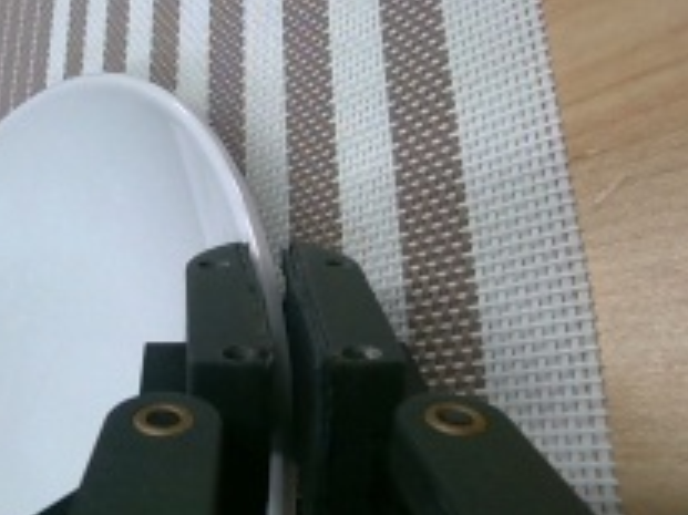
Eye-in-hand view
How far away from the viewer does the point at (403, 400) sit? 3.0 inches
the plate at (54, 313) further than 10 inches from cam no
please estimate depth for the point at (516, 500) 2.4 inches
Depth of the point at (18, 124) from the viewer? 7.2 inches
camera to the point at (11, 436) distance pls 6.8 inches
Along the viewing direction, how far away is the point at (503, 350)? 3.9 inches
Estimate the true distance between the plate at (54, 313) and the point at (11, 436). 1.3 inches
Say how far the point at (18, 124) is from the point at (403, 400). 5.9 inches
